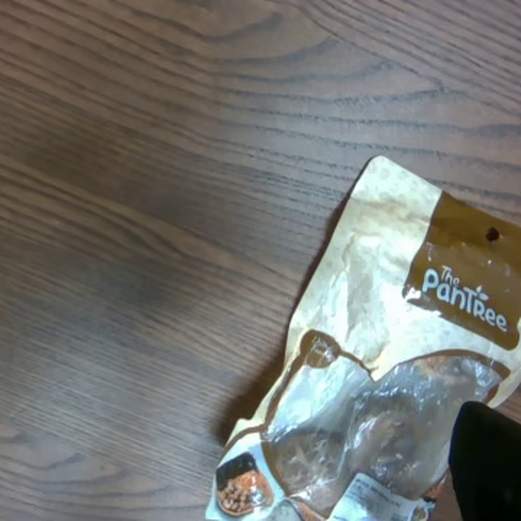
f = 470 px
How far is the packet at [447, 303] in front of your fingers, counting only the gripper's forward direction? A rough figure will do. It's 14 centimetres.
how much left or right till im lined up with the packet at [447, 303]
A rough figure will do. Looks like 13 centimetres to the right.
